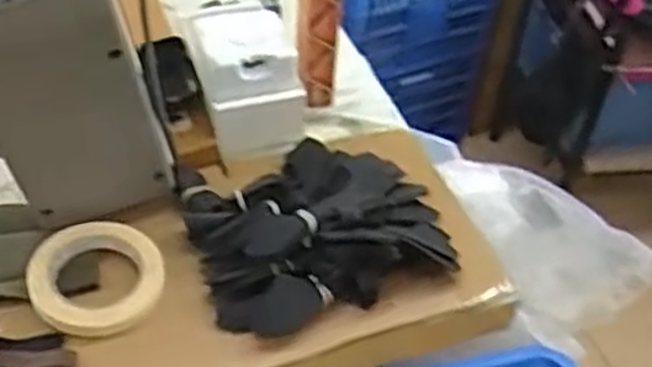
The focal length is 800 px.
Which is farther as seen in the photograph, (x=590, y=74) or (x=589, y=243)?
(x=590, y=74)

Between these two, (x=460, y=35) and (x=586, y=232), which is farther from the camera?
(x=460, y=35)

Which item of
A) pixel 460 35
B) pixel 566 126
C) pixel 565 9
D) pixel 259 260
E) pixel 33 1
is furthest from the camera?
pixel 460 35

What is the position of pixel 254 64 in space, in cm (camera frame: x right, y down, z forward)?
(-7.0, -11.5, 78.4)

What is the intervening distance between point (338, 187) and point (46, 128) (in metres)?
0.256

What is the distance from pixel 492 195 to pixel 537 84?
617 mm

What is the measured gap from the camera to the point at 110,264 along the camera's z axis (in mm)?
704

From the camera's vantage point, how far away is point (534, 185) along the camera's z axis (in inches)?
37.89

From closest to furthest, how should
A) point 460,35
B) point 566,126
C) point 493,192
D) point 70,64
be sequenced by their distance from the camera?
1. point 70,64
2. point 493,192
3. point 566,126
4. point 460,35

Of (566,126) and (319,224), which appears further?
(566,126)

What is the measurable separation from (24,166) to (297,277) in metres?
0.250

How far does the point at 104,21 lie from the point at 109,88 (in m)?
0.068

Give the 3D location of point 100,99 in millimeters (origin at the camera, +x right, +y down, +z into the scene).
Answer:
(-181, -67, 642)

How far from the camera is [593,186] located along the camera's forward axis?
5.461ft

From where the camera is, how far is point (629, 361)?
172.3 centimetres

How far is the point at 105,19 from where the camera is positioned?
1.915 ft

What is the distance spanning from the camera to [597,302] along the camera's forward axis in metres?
0.951

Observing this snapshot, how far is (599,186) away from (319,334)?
46.99 inches

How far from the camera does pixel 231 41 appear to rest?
2.648ft

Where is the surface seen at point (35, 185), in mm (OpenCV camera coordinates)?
(-253, 2, 690)

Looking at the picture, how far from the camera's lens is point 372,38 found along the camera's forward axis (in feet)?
5.161

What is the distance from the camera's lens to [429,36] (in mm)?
1663

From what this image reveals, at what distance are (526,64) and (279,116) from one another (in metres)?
1.013
